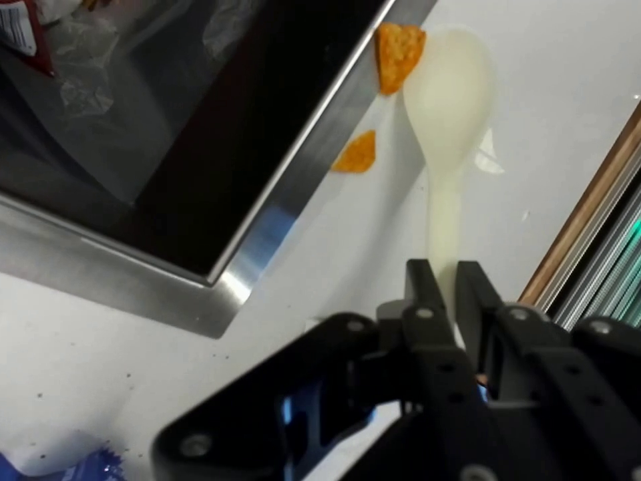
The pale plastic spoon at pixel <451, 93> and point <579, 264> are 32.3 centimetres apart.
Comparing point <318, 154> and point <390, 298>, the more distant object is point <390, 298>.
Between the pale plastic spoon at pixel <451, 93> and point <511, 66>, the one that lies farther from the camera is point <511, 66>.
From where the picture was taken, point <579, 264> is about 44.1 centimetres away.
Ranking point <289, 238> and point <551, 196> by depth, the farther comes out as point <551, 196>.
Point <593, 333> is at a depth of 11.3 centimetres.
